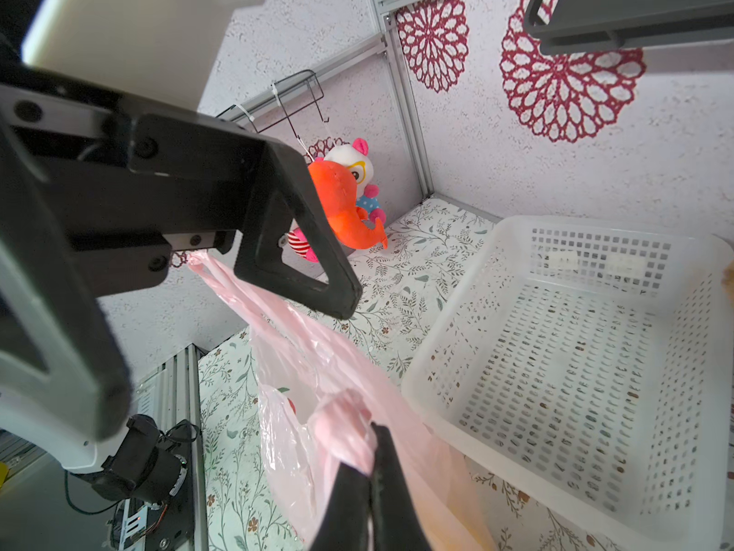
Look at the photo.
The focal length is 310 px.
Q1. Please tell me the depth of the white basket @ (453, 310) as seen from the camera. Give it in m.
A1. In this image, the depth of the white basket @ (453, 310) is roughly 0.424 meters.

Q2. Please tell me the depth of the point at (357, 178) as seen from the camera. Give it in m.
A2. In this image, the depth of the point at (357, 178) is roughly 0.679 meters.

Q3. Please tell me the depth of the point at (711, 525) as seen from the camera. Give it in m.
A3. In this image, the depth of the point at (711, 525) is roughly 0.218 meters.

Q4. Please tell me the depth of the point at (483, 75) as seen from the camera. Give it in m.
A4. In this image, the depth of the point at (483, 75) is roughly 0.542 meters.

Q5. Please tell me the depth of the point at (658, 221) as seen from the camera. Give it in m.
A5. In this image, the depth of the point at (658, 221) is roughly 0.438 meters.

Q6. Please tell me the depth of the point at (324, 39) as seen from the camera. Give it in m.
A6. In this image, the depth of the point at (324, 39) is roughly 0.628 meters.

